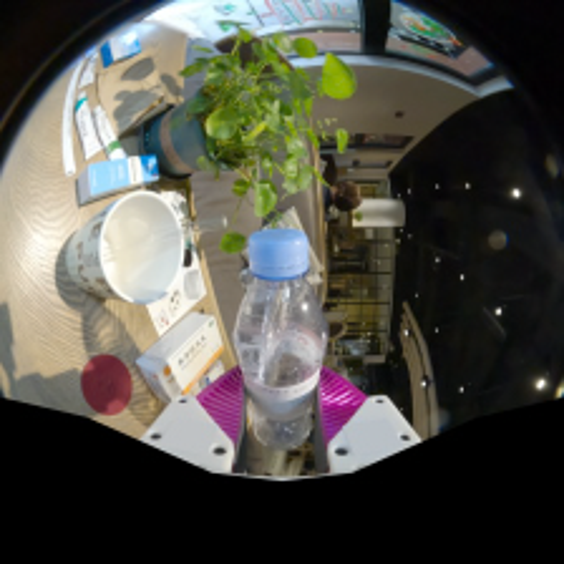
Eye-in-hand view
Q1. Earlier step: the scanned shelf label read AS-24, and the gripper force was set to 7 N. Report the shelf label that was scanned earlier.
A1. The scanned shelf label was AS-24.

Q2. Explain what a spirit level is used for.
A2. A spirit level is used to check whether a surface is perfectly horizontal or vertical.

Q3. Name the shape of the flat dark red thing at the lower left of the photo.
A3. Round, like a disc.

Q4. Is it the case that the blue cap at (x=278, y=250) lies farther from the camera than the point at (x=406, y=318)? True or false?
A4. false

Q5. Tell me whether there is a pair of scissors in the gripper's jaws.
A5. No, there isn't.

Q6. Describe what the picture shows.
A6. A gripper with magenta ridged pads holds a clear plastic bottle near a wooden table with a leafy plant, a white cup-like container and some small boxes.

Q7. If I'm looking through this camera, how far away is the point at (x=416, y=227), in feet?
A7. 14.4

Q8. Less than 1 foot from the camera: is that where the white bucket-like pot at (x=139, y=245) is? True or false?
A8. true

